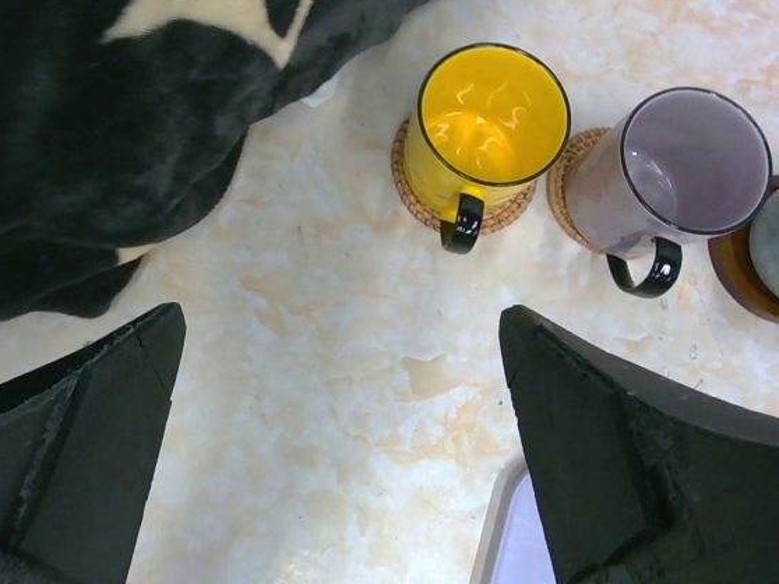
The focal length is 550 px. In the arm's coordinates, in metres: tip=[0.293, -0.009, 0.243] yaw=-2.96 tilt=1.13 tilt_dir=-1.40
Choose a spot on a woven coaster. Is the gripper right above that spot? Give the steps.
Woven coaster: pixel (497, 220)
Going straight down, the gripper lands at: (335, 363)
Offset right in the image ~ 0.114 m
Offset up in the image ~ 0.099 m
Image right, in the arm's axes = (cos(yaw), sin(yaw)) = (cos(-2.96), sin(-2.96)) = (-0.984, -0.181)
Image up, in the arm's axes = (-sin(yaw), cos(yaw)) = (0.181, -0.984)
Move = offset right * image right + offset up * image up = 0.114 * (-0.984, -0.181) + 0.099 * (0.181, -0.984) = (-0.094, -0.118) m
Target = tip + move = (0.293, -0.009) + (-0.094, -0.118) = (0.199, -0.127) m
Distance to move = sqrt((-0.094)**2 + (-0.118)**2) = 0.151 m
Lined up (within 0.02 m)? 0.151 >= 0.02, so no
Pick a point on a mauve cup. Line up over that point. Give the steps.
Mauve cup: pixel (677, 175)
Going straight down, the gripper lands at: (335, 363)
Offset right in the image ~ 0.235 m
Offset up in the image ~ 0.126 m
Image right, in the arm's axes = (cos(yaw), sin(yaw)) = (cos(-2.96), sin(-2.96)) = (-0.984, -0.181)
Image up, in the arm's axes = (-sin(yaw), cos(yaw)) = (0.181, -0.984)
Move = offset right * image right + offset up * image up = 0.235 * (-0.984, -0.181) + 0.126 * (0.181, -0.984) = (-0.208, -0.167) m
Target = tip + move = (0.293, -0.009) + (-0.208, -0.167) = (0.085, -0.176) m
Distance to move = sqrt((-0.208)**2 + (-0.167)**2) = 0.267 m
Lined up to begin with (within 0.02 m)? 0.267 >= 0.02, so no
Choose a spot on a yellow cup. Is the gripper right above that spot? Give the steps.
Yellow cup: pixel (492, 119)
Going straight down, the gripper lands at: (335, 363)
Offset right in the image ~ 0.108 m
Offset up in the image ~ 0.166 m
Image right, in the arm's axes = (cos(yaw), sin(yaw)) = (cos(-2.96), sin(-2.96)) = (-0.984, -0.181)
Image up, in the arm's axes = (-sin(yaw), cos(yaw)) = (0.181, -0.984)
Move = offset right * image right + offset up * image up = 0.108 * (-0.984, -0.181) + 0.166 * (0.181, -0.984) = (-0.076, -0.183) m
Target = tip + move = (0.293, -0.009) + (-0.076, -0.183) = (0.217, -0.192) m
Distance to move = sqrt((-0.076)**2 + (-0.183)**2) = 0.198 m
Lined up (within 0.02 m)? 0.198 >= 0.02, so no
